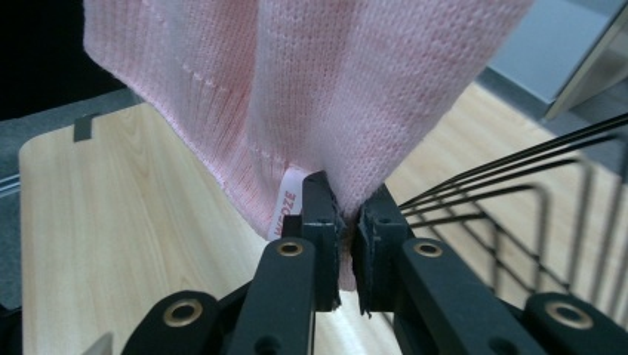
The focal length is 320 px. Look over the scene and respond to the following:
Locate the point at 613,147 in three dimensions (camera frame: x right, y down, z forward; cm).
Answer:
(113.4, -11.4, 120.7)

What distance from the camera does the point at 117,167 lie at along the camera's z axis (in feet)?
1.241

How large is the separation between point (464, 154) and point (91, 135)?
47.2 centimetres

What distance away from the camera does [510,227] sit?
32.8 cm

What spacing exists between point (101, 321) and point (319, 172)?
269mm

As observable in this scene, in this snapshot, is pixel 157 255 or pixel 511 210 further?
pixel 511 210

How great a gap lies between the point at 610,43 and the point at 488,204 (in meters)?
1.153

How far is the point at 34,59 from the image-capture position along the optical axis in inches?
40.35

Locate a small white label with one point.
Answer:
(286, 212)

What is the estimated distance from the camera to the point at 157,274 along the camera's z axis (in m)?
0.297

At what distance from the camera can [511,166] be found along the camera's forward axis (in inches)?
15.00

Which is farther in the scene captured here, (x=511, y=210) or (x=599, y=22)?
(x=599, y=22)

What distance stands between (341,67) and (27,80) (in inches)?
54.40

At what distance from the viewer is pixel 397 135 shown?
0.078 meters

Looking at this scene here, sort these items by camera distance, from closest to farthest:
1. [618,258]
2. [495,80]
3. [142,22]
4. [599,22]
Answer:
[142,22] < [618,258] < [599,22] < [495,80]

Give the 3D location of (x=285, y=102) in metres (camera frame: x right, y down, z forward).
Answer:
(-0.008, -0.022, 0.096)

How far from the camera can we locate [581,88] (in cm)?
123.0

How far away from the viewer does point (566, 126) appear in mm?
1278
